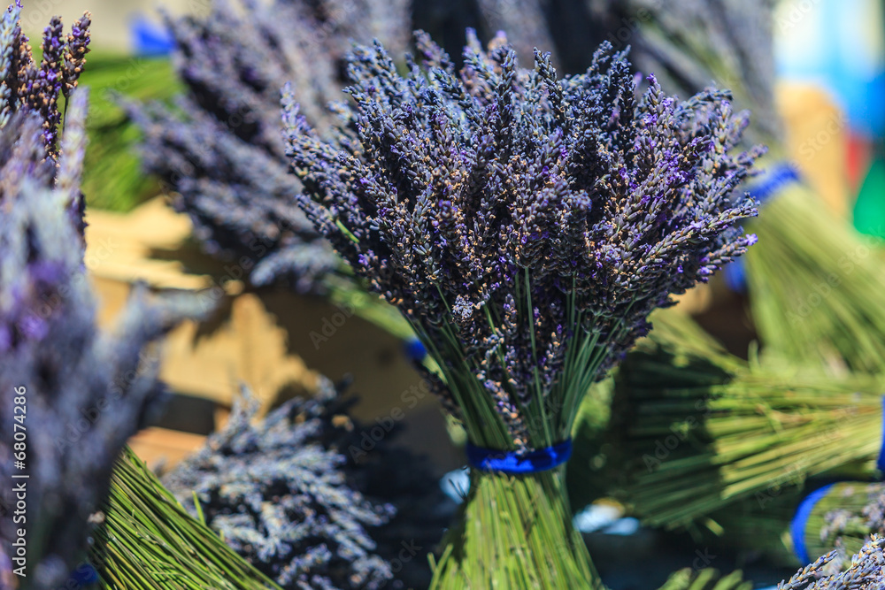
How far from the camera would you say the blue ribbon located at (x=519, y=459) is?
About 16 in
